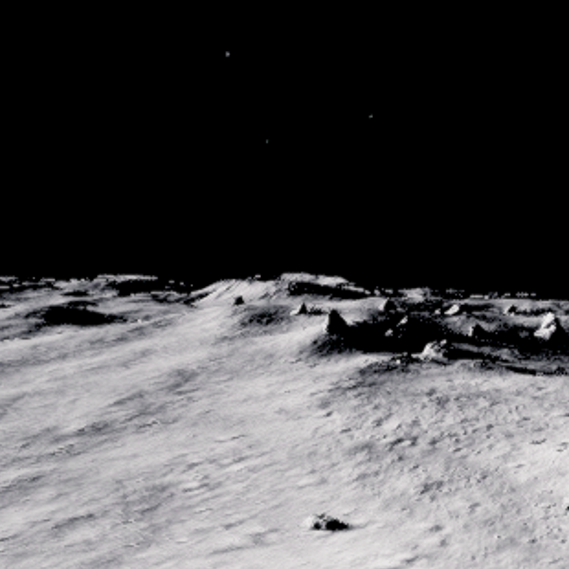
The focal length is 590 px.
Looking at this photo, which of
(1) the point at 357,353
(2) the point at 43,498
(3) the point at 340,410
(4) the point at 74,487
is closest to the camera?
(2) the point at 43,498

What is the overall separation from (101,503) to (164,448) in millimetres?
9876

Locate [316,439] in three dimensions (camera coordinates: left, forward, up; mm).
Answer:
(-1987, 39182, -10657)

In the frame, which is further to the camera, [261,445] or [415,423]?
[415,423]

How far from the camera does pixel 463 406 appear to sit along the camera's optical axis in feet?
151

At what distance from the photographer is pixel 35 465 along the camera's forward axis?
35.6 meters

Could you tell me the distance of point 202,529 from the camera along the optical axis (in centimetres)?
2497

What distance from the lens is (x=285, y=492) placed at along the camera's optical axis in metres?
29.5

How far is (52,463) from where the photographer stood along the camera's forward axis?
36.1 metres

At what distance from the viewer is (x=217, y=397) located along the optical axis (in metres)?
53.8

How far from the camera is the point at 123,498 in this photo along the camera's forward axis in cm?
3008

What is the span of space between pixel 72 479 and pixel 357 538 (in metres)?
19.1

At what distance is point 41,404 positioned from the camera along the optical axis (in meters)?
54.5

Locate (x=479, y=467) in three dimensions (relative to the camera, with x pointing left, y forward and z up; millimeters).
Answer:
(-9493, 30832, -9483)

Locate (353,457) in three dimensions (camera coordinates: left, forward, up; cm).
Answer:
(-385, 3454, -1041)

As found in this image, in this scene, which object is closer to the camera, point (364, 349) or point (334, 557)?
point (334, 557)

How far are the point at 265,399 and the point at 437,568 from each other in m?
33.7

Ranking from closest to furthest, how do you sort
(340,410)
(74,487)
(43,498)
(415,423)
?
(43,498) < (74,487) < (415,423) < (340,410)

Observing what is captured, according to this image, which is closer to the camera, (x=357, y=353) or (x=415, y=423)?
(x=415, y=423)

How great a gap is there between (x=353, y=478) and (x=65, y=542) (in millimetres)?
15169

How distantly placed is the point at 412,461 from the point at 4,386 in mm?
53571

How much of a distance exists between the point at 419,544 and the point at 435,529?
1673mm

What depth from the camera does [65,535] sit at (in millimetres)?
24888
